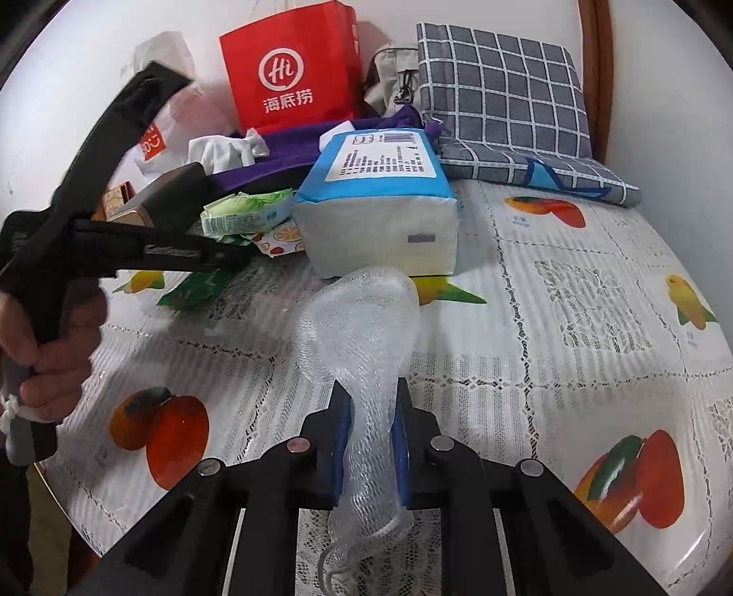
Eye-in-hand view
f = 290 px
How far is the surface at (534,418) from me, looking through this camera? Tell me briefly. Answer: Roughly 4.1in.
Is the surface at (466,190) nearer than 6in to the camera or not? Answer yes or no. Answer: No
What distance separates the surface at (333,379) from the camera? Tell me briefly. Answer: I'd estimate 4.6in.
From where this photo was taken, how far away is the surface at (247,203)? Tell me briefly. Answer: 8.7in from the camera.
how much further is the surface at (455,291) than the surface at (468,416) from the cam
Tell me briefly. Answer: Roughly 2.1in.
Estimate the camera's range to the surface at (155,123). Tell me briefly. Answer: I'd estimate 14.4in.
